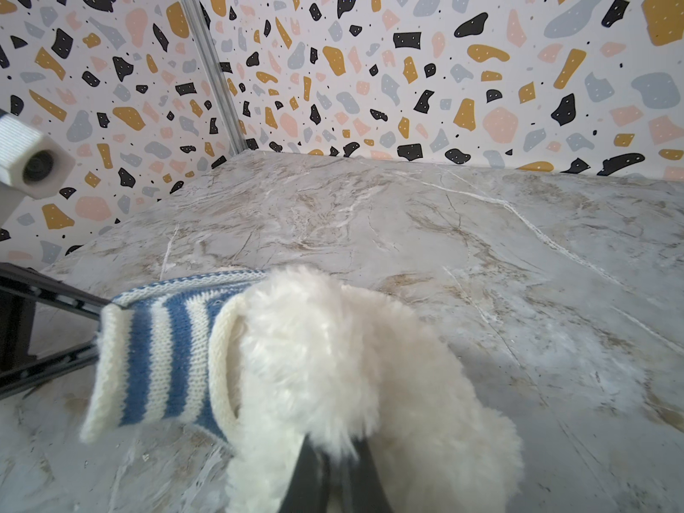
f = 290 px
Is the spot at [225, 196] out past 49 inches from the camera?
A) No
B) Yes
A
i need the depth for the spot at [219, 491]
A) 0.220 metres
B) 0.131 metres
A
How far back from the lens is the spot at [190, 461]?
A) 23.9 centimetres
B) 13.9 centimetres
A
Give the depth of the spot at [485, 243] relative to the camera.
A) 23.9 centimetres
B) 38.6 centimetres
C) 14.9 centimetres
B
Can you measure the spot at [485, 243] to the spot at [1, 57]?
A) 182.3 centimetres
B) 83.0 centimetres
B
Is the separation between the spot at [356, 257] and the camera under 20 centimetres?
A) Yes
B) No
B
